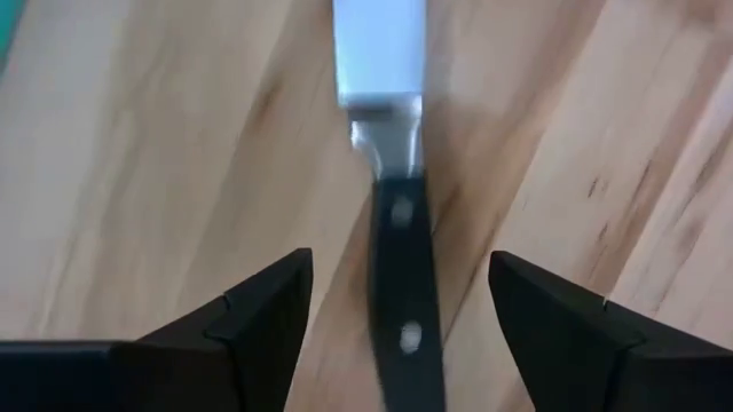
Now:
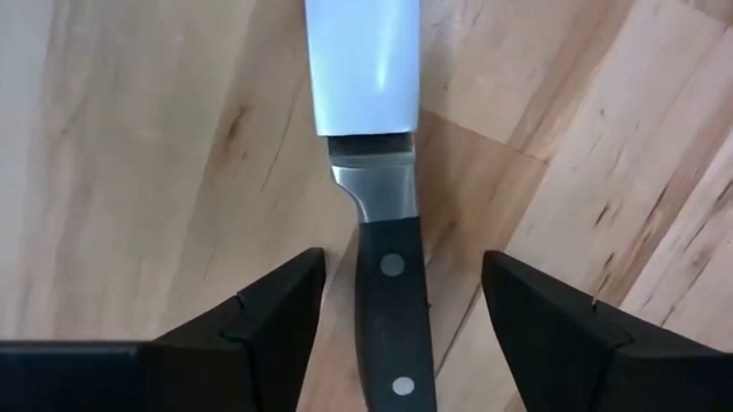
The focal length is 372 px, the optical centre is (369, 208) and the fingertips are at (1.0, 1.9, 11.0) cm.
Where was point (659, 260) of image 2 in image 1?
[650, 234]
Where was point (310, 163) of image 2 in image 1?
[330, 141]
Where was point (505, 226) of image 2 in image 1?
[503, 196]
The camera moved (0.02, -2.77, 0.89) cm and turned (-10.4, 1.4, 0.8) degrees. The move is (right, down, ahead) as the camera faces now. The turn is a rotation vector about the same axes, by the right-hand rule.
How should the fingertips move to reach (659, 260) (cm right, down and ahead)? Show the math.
In image 1: (650, 234)
Lens distortion: small
With the camera's turn undone = (650, 234) rotated by (10.4, -1.4, -0.8) degrees = (637, 163)
Shift in y = 163 - 260 = -97 px
Pixels from centre = 163 - 208 = -45 px
Depth = (focal length × move down - pixels from centre × move ahead) / shift = (372 × (-2.77) - (-45) × 0.89) / (-97) = (-1030.44 - (-40.05)) / (-97) = -990.39 / (-97) = 10.2 cm
Right of the camera ≈ 8.1 cm
Down from the camera ≈ 1.4 cm
From the fingertips = (right, down, depth) - fingertips = (8.1, 1.4, 10.2) - (1.0, 1.9, 11.0) = (7.1, -0.5, -0.8) cm
Would closing now pinch that exact spot? no
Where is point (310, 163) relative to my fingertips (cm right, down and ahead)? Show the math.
In image 1: (330, 141)
Lens distortion: small
With the camera's turn undone = (330, 141) rotated by (10.4, -1.4, -0.8) degrees = (317, 68)
Shift in y = 68 - 163 = -95 px
Pixels from centre = 68 - 208 = -140 px
Depth = (focal length × move down - pixels from centre × move ahead) / shift = (372 × (-2.77) - (-140) × 0.89) / (-95) = (-1030.44 - (-124.6)) / (-95) = -905.84 / (-95) = 9.5 cm
Right of the camera = (x - centre x) × depth / focal length = (310 - 369) × 9.5 / 372 = -1.5 cm
Down from the camera = (y - centre y) × depth / focal length = (163 - 208) × 9.5 / 372 = -1.1 cm
From the fingertips = (right, down, depth) - fingertips = (-1.5, -1.1, 9.5) - (1.0, 1.9, 11.0) = (-2.5, -3.0, -1.5) cm
Would closing now pinch that exact spot? no
